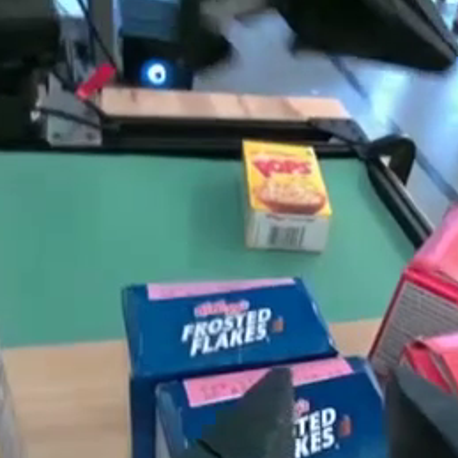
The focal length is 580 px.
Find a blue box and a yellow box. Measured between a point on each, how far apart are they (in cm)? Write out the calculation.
Blue box: pixel (204, 328), depth: about 19.7 cm
Yellow box: pixel (287, 191), depth: about 51.2 cm
Offset in the image plane: about 10.8 cm
Depth offset = 51.2 - 19.7 = 31.5 cm
Straight-line distance = sqrt(offset in the image plane^2 + depth offset^2) = sqrt(10.8^2 + 31.5^2) = 33.3 cm
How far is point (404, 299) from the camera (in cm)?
24.9
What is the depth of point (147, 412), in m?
0.194
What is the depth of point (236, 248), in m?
0.507
